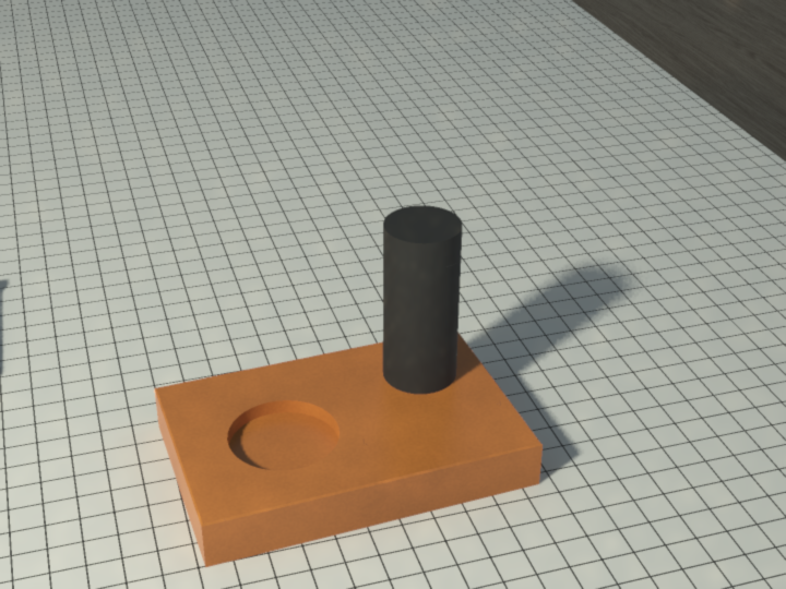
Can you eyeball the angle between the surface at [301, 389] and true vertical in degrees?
90 degrees
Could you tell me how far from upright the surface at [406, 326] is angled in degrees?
0 degrees
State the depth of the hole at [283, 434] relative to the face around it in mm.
4 millimetres
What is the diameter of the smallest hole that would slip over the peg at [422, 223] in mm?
22 millimetres
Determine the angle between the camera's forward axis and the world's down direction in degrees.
58 degrees
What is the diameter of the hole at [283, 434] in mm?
31 millimetres
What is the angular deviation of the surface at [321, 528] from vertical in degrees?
0 degrees
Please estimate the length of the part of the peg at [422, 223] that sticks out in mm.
50 millimetres
